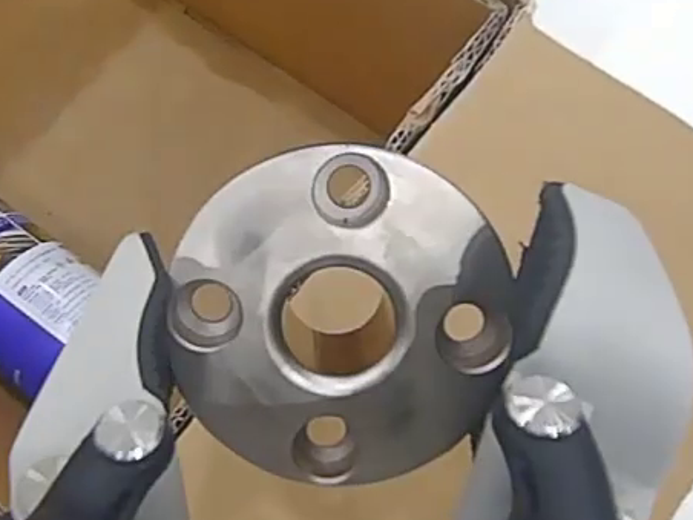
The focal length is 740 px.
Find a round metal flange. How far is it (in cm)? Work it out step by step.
Position in the image: (302, 213)
Endpoints: (335, 482), (344, 146)
Apparent size = √((344 − 335)² + (482 − 146)²) = 336 px
Real size ≈ 5.1 cm
Distance = focal length × real size / apparent size = 740 × 5.1 / 336 = 11.2 cm
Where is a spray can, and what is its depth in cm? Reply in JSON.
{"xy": [8, 292], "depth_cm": 31.7}
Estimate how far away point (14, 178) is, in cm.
39.8
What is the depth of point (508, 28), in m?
0.242
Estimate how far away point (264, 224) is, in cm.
10.9
